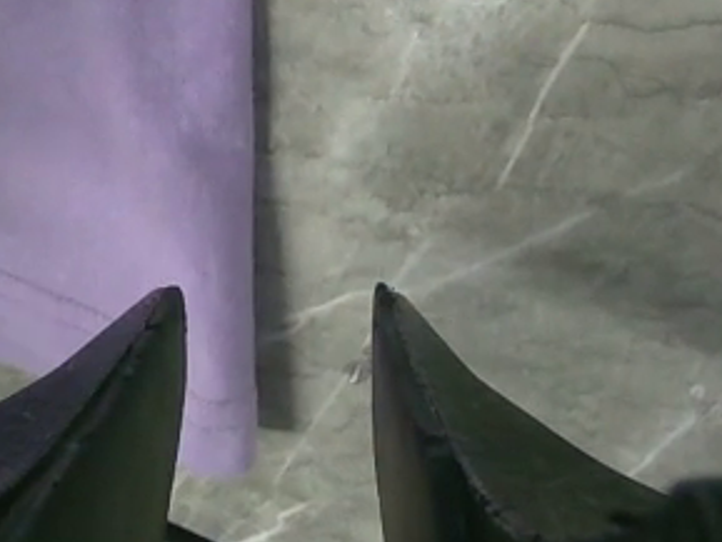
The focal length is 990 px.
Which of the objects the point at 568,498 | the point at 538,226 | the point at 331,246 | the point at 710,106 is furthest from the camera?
the point at 331,246

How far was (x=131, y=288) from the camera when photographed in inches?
8.15

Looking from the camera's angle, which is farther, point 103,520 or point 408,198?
point 408,198

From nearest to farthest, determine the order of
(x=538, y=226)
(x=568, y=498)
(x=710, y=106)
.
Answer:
(x=568, y=498) → (x=710, y=106) → (x=538, y=226)

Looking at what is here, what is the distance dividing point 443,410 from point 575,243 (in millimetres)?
72

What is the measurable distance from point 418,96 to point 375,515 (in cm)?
9.8

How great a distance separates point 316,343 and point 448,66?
67mm

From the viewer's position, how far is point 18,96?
0.200m

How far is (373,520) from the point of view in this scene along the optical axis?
0.714ft

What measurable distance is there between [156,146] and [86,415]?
0.099 meters

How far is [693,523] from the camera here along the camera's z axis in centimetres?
3.5

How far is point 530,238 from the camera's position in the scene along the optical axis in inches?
6.53

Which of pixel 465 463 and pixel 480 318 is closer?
pixel 465 463

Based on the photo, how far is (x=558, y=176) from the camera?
0.518 ft

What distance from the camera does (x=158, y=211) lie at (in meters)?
0.192

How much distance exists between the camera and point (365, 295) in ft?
0.615

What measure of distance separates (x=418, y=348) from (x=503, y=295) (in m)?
0.058

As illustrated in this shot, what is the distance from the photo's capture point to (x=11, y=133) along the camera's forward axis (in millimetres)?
206

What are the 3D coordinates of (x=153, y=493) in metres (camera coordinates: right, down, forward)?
(-0.026, 0.028, 0.126)

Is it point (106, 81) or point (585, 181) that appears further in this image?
point (106, 81)

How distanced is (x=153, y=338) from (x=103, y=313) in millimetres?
97

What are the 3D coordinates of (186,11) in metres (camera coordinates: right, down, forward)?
(-0.031, -0.046, 0.169)

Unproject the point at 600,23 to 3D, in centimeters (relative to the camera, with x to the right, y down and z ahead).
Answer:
(3.5, -3.6, 14.3)
